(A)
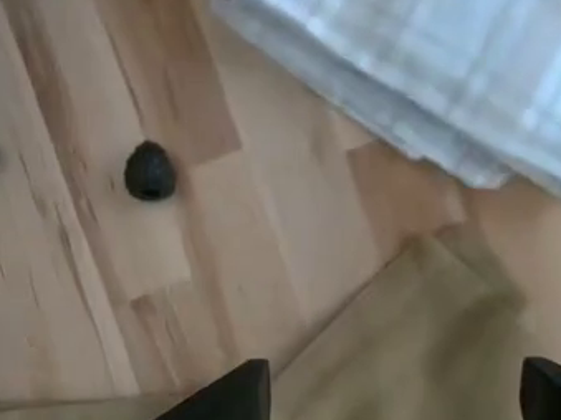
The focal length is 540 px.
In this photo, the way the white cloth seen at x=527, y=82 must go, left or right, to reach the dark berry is left.
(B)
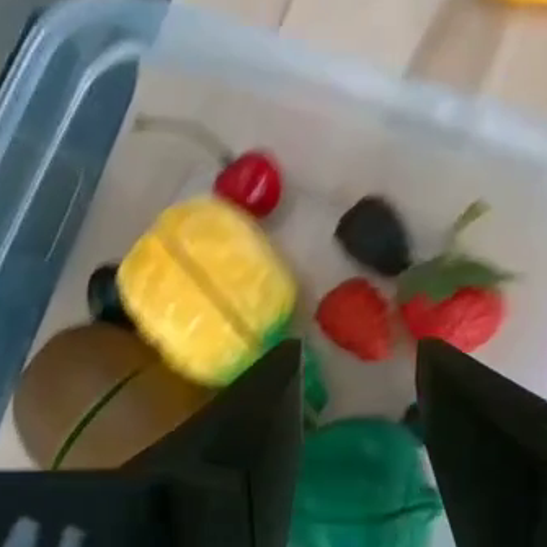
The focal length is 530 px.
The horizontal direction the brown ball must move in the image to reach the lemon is right.
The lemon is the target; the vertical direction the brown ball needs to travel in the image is up.
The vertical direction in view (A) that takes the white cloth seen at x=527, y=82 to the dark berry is down.
